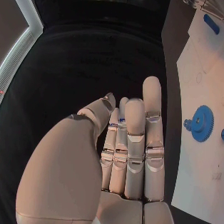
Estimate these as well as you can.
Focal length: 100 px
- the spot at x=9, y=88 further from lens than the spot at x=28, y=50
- No
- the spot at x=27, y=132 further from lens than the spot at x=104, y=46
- No
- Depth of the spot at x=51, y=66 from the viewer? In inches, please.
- It's 34.1 inches away.
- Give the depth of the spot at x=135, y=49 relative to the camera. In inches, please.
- About 35.2 inches.
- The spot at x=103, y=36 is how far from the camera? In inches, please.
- It's 38.8 inches away.
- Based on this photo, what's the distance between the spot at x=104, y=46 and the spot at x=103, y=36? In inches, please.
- ~6.6 inches
